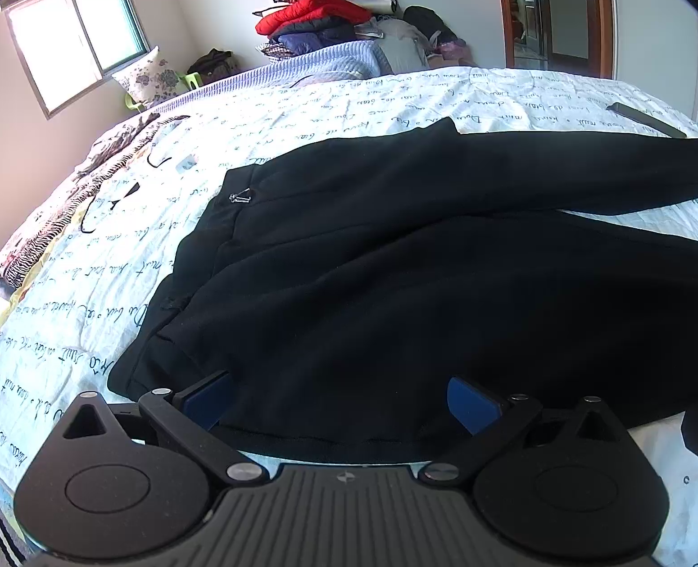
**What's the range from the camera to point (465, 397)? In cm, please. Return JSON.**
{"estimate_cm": 11.3}

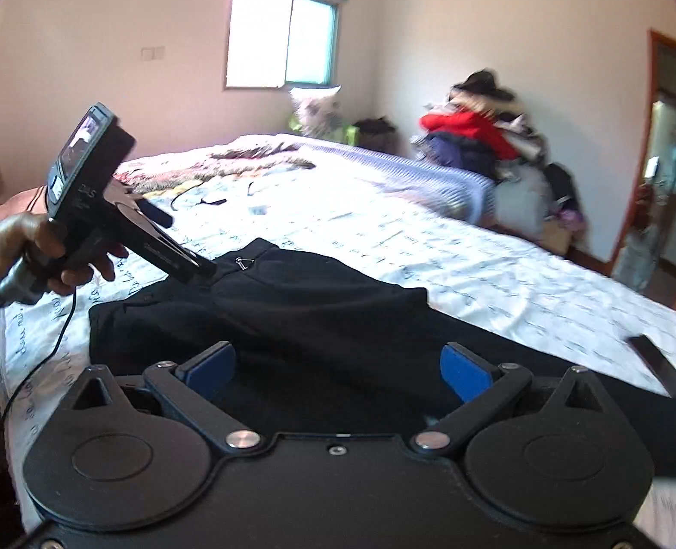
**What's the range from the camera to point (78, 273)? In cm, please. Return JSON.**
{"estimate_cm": 21.5}

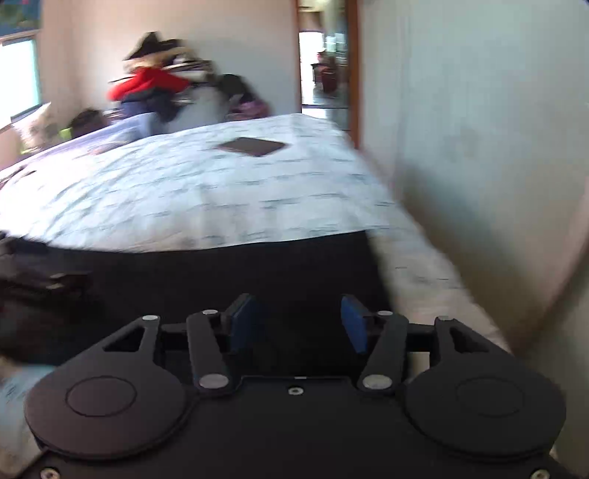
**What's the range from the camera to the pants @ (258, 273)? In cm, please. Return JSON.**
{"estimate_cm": 20.4}

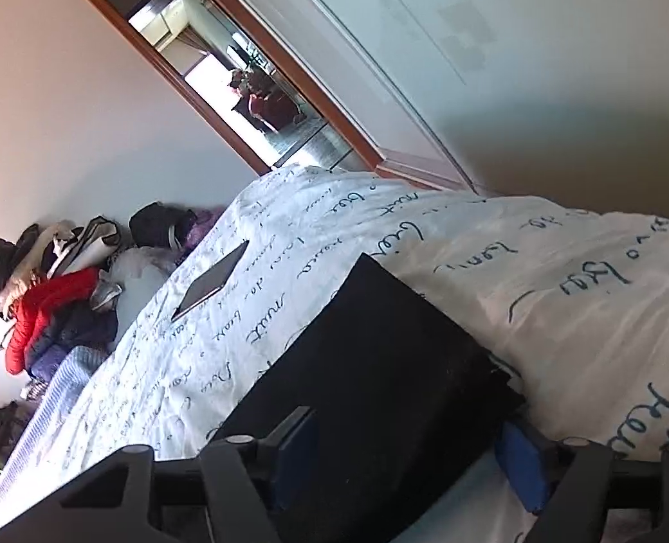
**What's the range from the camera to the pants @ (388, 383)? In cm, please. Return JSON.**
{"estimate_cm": 16.2}

